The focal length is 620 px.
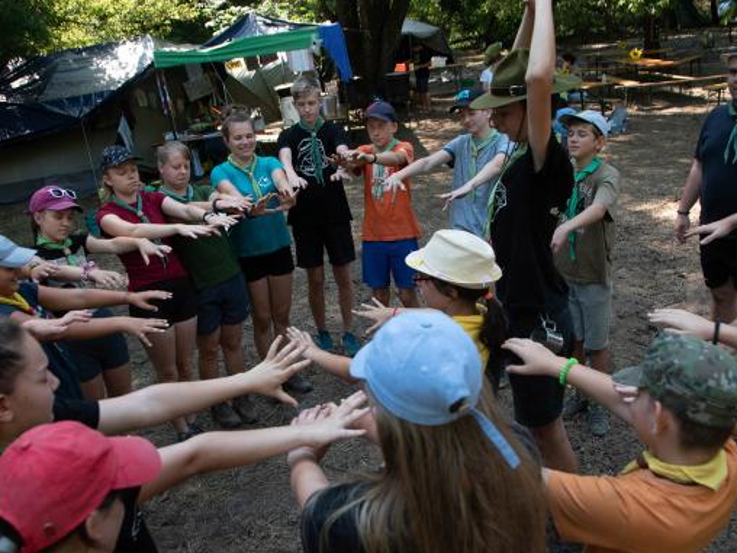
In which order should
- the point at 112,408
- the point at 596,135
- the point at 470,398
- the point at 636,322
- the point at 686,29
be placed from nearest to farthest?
the point at 470,398 → the point at 112,408 → the point at 596,135 → the point at 636,322 → the point at 686,29

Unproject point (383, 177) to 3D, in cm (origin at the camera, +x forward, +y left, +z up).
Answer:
(465, -11, 74)

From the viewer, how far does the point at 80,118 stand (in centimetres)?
1124

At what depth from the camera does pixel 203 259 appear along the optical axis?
3.92 meters

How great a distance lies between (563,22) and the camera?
25609 millimetres

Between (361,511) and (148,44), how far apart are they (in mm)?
13008

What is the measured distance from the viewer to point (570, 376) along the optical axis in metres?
2.02

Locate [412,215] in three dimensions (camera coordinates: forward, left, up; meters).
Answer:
(4.74, -0.34, 0.47)

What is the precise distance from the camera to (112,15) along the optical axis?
1745cm

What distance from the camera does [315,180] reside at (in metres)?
4.60

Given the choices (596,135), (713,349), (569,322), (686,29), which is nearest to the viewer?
(713,349)

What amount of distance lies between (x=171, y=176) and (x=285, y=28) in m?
9.26

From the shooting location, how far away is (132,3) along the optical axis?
58.9 ft

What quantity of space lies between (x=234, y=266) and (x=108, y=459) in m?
2.80

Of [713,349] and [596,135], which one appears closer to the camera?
[713,349]

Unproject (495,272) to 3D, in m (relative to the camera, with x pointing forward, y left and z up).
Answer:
(2.38, -0.49, 0.02)

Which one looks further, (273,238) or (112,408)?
(273,238)

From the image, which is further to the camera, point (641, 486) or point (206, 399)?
point (206, 399)

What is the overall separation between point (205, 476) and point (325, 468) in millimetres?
766

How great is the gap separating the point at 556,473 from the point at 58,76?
41.0 ft

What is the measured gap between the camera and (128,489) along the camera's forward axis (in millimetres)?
1556

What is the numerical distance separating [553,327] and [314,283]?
243 centimetres

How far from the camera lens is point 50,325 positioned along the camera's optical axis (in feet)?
8.36
